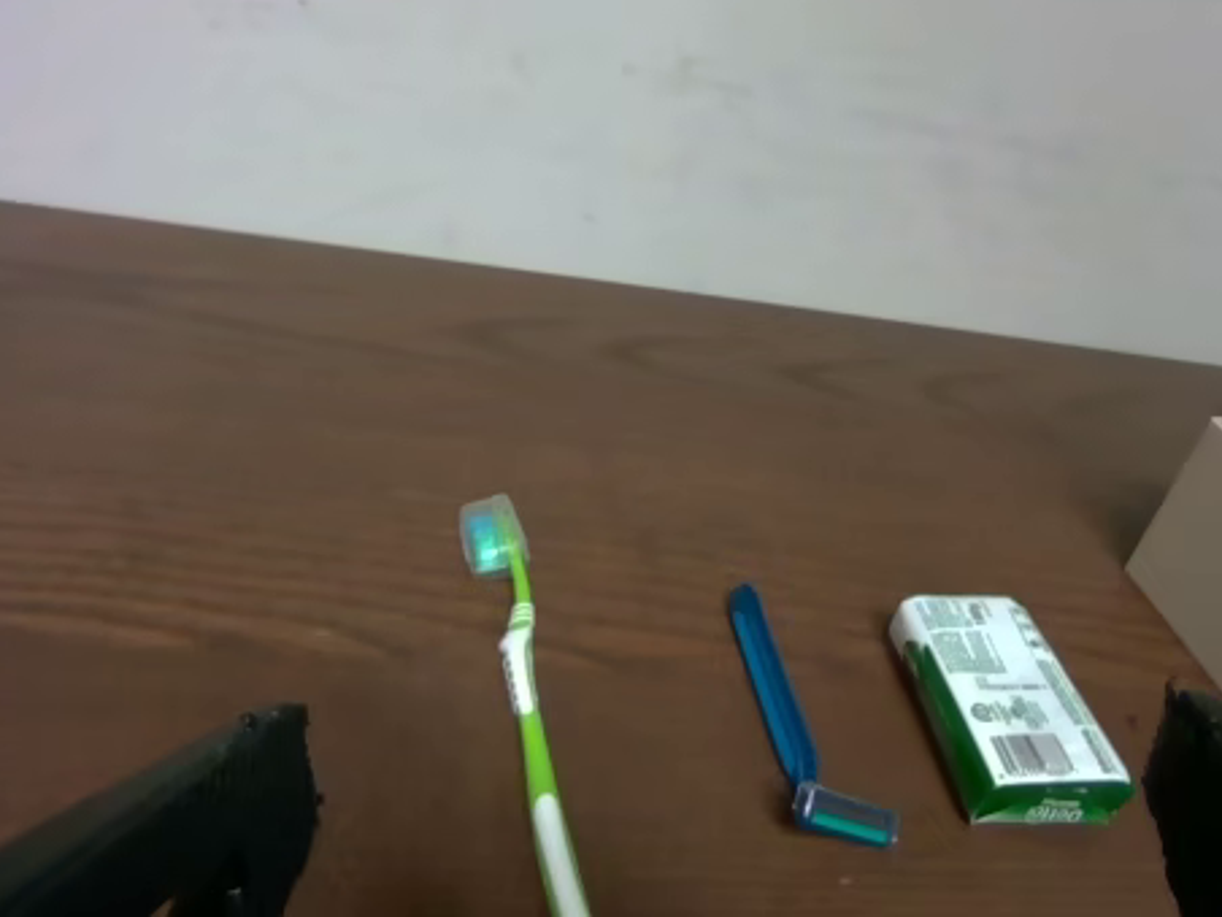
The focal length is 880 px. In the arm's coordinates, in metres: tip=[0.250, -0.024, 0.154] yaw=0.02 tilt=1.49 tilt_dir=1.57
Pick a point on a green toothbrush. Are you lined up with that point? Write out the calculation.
Green toothbrush: pixel (523, 674)
Going straight down, the gripper lands: below the picture
Offset right in the picture ≈ -0.029 m
Offset up in the picture ≈ 0.148 m
Picture right, in the arm's axes = (cos(yaw), sin(yaw)) = (cos(0.02), sin(0.02)) = (1.000, 0.020)
Picture up, in the arm's axes = (-sin(yaw), cos(yaw)) = (-0.020, 1.000)
Move = offset right × picture right + offset up × picture up = -0.029 × (1.000, 0.020) + 0.148 × (-0.020, 1.000) = (-0.032, 0.147) m
New position = tip + move = (0.250, -0.024) + (-0.032, 0.147) = (0.218, 0.123) m
Length of the move = √((-0.032)² + 0.147²) = 0.150 m
Lined up (within 0.02 m)? 0.150 ≥ 0.02, so no
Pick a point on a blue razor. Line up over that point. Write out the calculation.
Blue razor: pixel (774, 696)
Going straight down, the gripper lands: below the picture
Offset right in the picture ≈ 0.059 m
Offset up in the picture ≈ 0.157 m
Picture right, in the arm's axes = (cos(yaw), sin(yaw)) = (cos(0.02), sin(0.02)) = (1.000, 0.020)
Picture up, in the arm's axes = (-sin(yaw), cos(yaw)) = (-0.020, 1.000)
Move = offset right × picture right + offset up × picture up = 0.059 × (1.000, 0.020) + 0.157 × (-0.020, 1.000) = (0.056, 0.158) m
New position = tip + move = (0.250, -0.024) + (0.056, 0.158) = (0.306, 0.134) m
Length of the move = √(0.056² + 0.158²) = 0.168 m
Lined up before the move (within 0.02 m)? 0.168 ≥ 0.02, so no
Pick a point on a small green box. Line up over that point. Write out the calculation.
Small green box: pixel (1007, 715)
Going straight down, the gripper lands: below the picture
Offset right in the picture ≈ 0.135 m
Offset up in the picture ≈ 0.143 m
Picture right, in the arm's axes = (cos(yaw), sin(yaw)) = (cos(0.02), sin(0.02)) = (1.000, 0.020)
Picture up, in the arm's axes = (-sin(yaw), cos(yaw)) = (-0.020, 1.000)
Move = offset right × picture right + offset up × picture up = 0.135 × (1.000, 0.020) + 0.143 × (-0.020, 1.000) = (0.132, 0.146) m
New position = tip + move = (0.250, -0.024) + (0.132, 0.146) = (0.382, 0.122) m
Length of the move = √(0.132² + 0.146²) = 0.197 m
Lined up before the move (within 0.02 m)? 0.197 ≥ 0.02, so no
